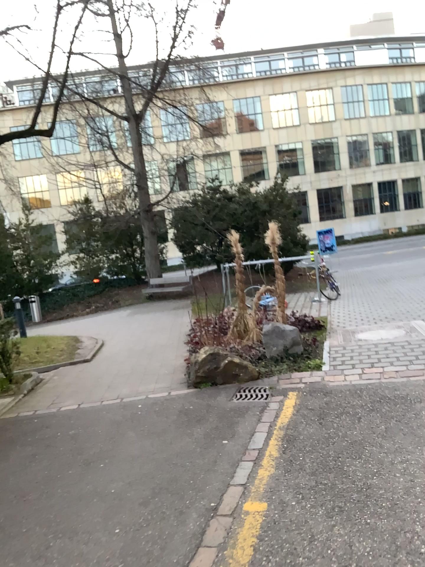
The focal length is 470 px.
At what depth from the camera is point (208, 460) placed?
11.2ft

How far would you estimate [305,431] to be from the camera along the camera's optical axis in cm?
369

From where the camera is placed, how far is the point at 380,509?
99.4 inches

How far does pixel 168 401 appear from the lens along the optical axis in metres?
4.95

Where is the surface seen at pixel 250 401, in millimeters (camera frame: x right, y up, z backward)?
(380, -1214, -4648)

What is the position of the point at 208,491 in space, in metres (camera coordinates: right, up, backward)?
(-0.02, -1.35, -2.98)

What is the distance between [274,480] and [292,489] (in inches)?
6.7

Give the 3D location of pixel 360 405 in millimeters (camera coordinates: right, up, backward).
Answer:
(1285, -1101, -4070)

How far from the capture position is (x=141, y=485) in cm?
316

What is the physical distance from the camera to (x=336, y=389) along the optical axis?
4.58 m

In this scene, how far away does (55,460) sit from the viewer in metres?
3.72

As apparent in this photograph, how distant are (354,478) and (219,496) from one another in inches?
32.8

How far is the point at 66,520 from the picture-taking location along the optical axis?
9.28 ft

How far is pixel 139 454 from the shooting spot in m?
3.66
